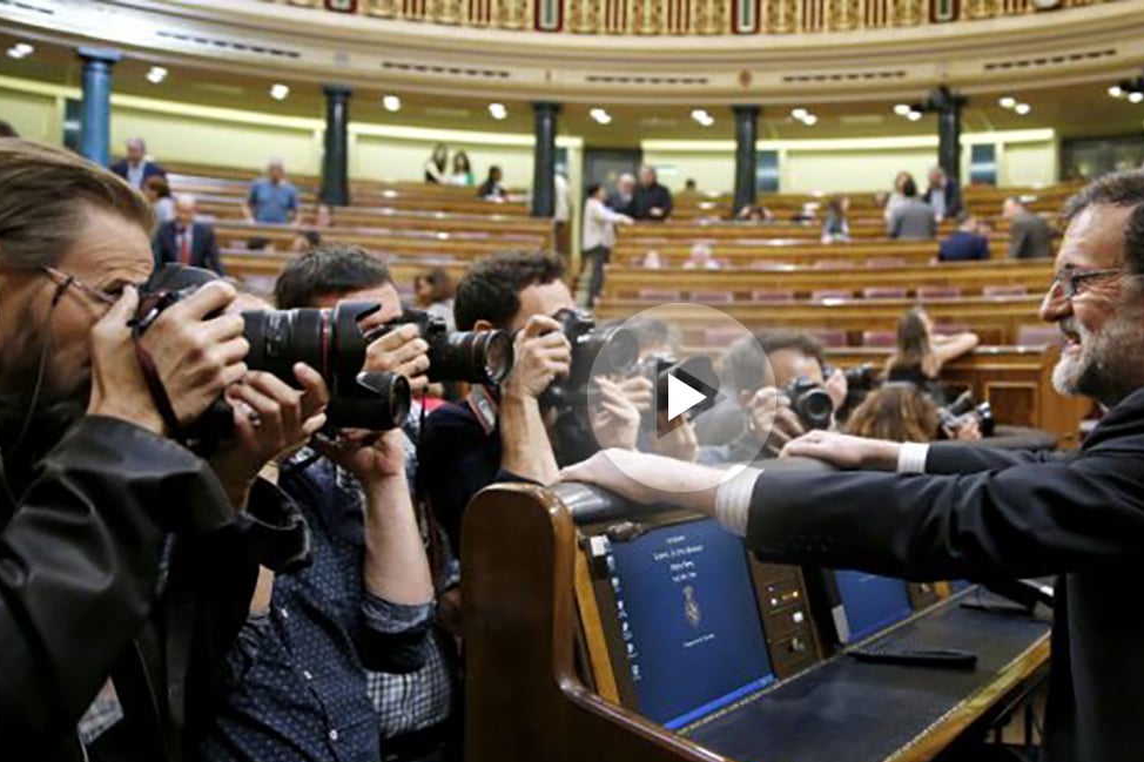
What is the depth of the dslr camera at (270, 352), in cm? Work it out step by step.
Endpoints: (146, 380), (407, 380)
True size ≈ 24.6 cm
Size in pixels = 407 − 146 = 261 px
Focal length ≈ 1060 px
Depth = focal length × true size ÷ size in pixels = 1060 × 24.6 ÷ 261 = 99.9 cm
